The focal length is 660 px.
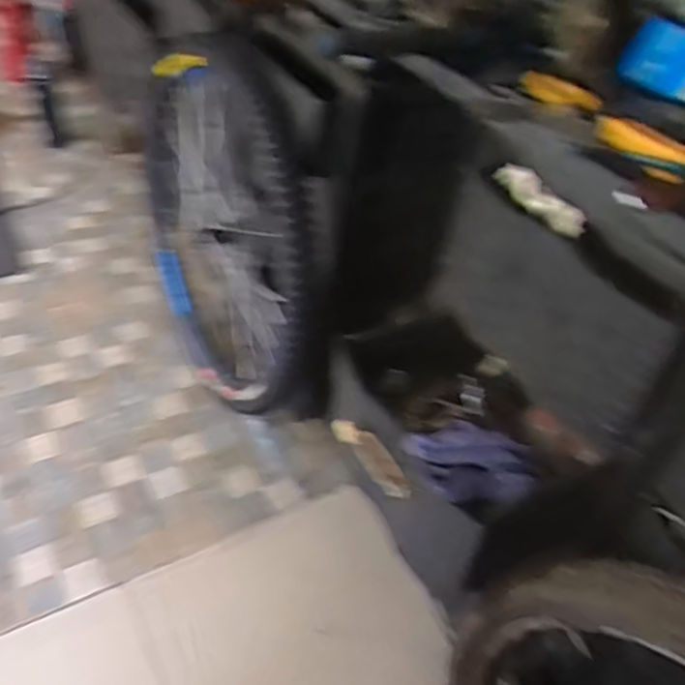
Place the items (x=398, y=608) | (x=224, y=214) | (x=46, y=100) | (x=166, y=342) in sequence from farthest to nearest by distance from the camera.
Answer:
(x=46, y=100), (x=166, y=342), (x=224, y=214), (x=398, y=608)

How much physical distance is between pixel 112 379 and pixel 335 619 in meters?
0.732

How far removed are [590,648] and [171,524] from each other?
0.788 meters

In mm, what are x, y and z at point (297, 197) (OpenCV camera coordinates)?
(-70, -225, 1024)

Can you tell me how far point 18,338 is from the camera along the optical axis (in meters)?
1.530

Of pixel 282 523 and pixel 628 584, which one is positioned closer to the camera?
pixel 628 584

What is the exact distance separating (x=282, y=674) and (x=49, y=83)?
198.0 centimetres

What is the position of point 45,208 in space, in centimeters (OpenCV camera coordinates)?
(-86.5, -39.1, 192.0)

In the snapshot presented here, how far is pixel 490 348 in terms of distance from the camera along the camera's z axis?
0.767 m

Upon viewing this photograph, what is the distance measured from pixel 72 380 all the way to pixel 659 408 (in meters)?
1.235

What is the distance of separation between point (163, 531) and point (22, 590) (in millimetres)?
244

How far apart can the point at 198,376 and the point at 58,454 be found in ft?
1.052

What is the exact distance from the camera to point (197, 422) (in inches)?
53.81

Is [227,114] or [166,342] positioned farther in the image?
[166,342]

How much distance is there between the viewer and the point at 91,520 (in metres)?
1.226

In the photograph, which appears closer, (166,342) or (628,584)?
(628,584)

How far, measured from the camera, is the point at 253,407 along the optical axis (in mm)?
1310

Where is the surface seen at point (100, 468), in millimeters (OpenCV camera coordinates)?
(-483, 252, 1312)

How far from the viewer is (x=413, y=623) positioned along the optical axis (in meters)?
1.070

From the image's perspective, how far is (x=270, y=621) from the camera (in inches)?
43.96

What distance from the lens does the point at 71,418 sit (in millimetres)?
1391

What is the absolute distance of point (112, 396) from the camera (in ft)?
4.761

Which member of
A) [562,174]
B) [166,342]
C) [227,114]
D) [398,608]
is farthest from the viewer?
[166,342]
